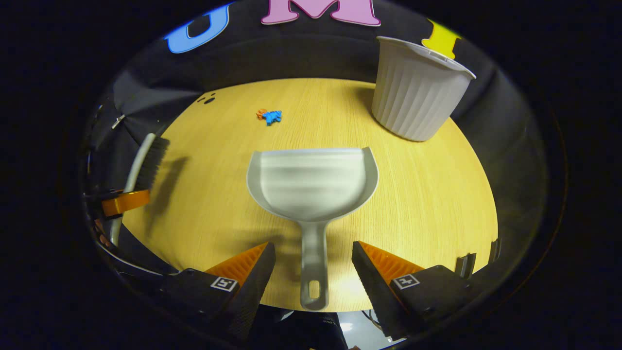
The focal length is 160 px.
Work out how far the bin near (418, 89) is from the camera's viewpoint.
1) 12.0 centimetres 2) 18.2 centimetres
2
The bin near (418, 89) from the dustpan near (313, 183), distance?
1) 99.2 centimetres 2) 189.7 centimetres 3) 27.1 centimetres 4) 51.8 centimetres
3
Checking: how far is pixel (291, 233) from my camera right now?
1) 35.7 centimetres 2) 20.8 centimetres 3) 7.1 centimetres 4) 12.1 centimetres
2
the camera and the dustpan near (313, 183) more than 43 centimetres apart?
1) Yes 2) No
2
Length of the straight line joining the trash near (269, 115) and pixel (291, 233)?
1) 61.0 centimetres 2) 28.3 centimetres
2
